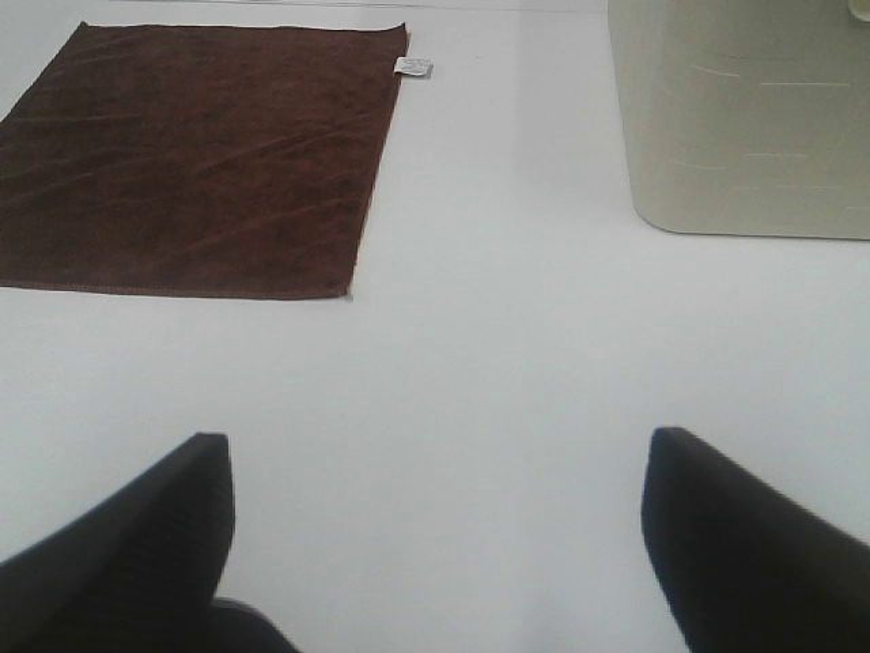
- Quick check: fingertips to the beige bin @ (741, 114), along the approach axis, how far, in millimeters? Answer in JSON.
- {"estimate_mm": 294}
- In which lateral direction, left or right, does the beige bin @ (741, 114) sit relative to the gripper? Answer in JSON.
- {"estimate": "right"}
